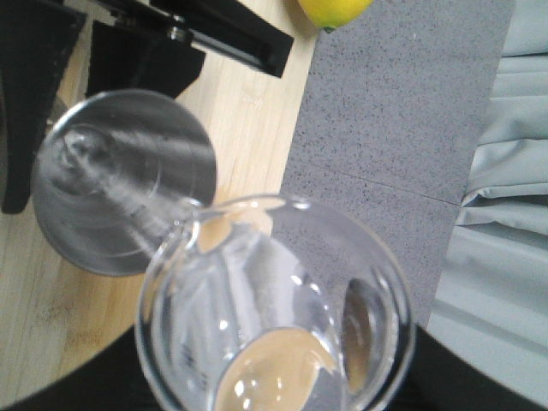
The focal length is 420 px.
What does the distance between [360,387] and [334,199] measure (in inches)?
12.61

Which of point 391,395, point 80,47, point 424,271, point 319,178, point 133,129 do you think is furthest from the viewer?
point 424,271

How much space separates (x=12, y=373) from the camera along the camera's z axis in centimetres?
22.9

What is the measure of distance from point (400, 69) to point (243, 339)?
37.9cm

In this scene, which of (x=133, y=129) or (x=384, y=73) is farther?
(x=384, y=73)

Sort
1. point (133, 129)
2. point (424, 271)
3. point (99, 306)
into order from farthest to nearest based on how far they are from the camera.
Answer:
point (424, 271) > point (99, 306) > point (133, 129)

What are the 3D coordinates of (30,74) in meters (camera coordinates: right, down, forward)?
(-0.070, -0.035, 0.120)

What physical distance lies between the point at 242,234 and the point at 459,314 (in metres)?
0.536

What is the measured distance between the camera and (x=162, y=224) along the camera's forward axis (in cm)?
12.8

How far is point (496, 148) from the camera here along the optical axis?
558 mm

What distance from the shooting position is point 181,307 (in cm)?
9.5

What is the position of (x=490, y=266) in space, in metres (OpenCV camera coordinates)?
(0.270, 0.089, 0.537)

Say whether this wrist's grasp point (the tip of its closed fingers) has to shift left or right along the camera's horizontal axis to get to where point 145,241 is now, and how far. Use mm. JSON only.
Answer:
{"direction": "left", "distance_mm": 40}

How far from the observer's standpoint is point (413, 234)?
510mm

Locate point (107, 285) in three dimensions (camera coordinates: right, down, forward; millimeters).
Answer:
(-102, 54, 255)

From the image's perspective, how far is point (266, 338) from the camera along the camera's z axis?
116 mm

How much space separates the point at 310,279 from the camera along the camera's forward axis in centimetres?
12.7

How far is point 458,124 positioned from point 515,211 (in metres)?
0.126

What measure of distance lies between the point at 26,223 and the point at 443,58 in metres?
0.439

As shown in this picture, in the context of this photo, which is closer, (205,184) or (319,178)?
(205,184)

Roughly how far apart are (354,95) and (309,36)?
0.092 meters

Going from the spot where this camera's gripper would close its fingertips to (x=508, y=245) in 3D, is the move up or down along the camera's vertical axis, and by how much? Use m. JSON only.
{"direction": "down", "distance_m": 0.028}

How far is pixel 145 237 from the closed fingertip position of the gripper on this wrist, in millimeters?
45

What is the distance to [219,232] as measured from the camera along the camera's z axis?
13.1 cm

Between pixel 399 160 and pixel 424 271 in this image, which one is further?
pixel 424 271

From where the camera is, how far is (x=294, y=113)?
0.326 meters

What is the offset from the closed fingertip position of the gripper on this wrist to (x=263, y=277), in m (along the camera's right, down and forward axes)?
(-0.005, -0.008, 0.008)
